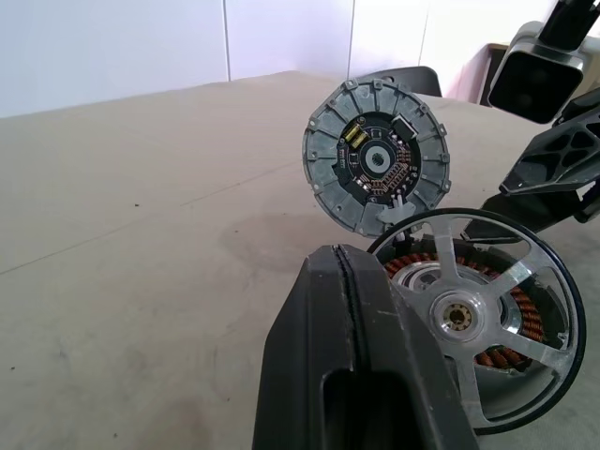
Depth of the black-rimmed rotor seen at (487, 328) from the viewer (inches)? -> 4.6
The grey segmented lid seen at (377, 156) is how far from the camera (inches)? -> 8.1
Who's closer to the camera, the point at (141, 206) or the point at (438, 140)? -> point at (438, 140)
Between the point at (420, 67) and the point at (348, 308), which is at greater depth? -> point at (420, 67)
Which lies at the greater depth: the point at (175, 234) or the point at (64, 367)? -> point at (175, 234)
How far off is the point at (202, 251) from whoever took this picture (inches)? -> 9.3
